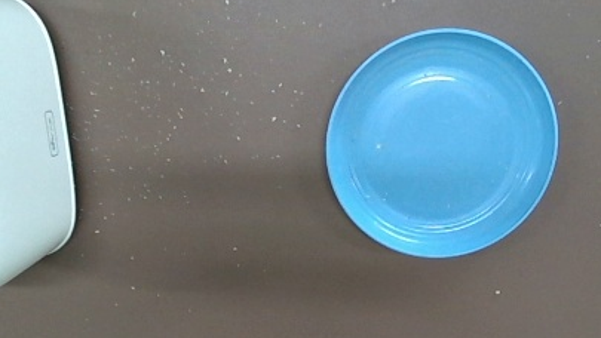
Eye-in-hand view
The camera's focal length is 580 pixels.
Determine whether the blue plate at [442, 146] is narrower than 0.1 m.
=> no
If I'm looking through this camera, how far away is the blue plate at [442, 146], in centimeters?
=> The depth is 50.9 cm.
